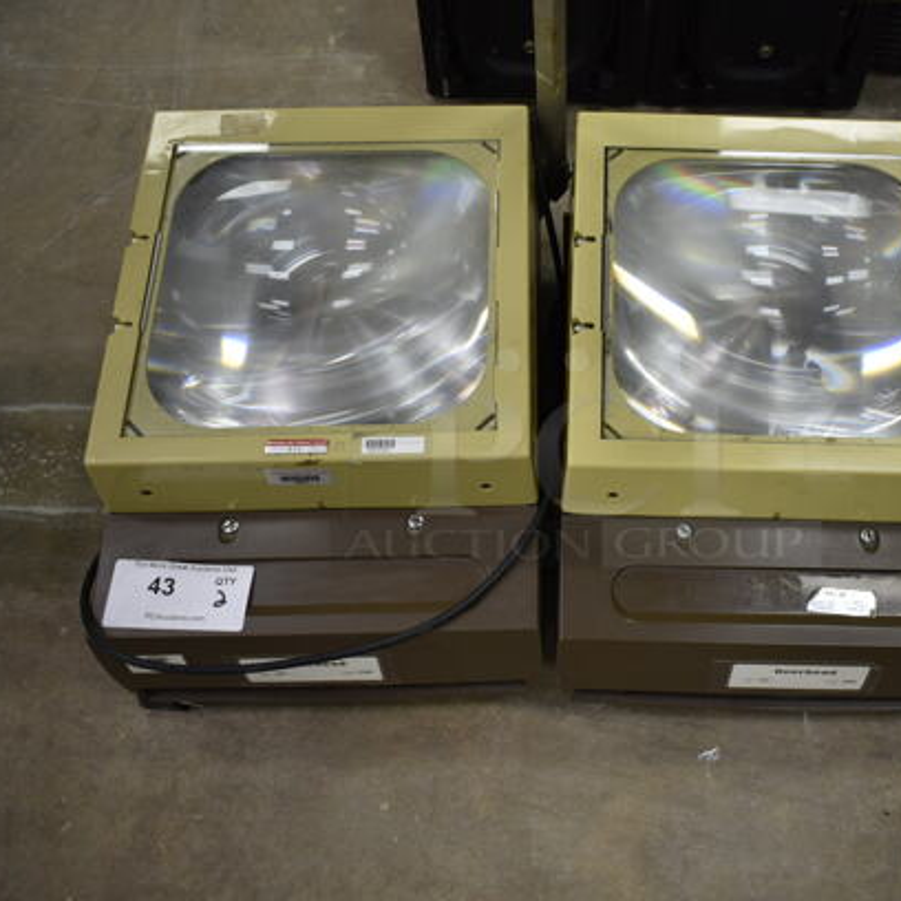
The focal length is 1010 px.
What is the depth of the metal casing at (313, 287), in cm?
85.5
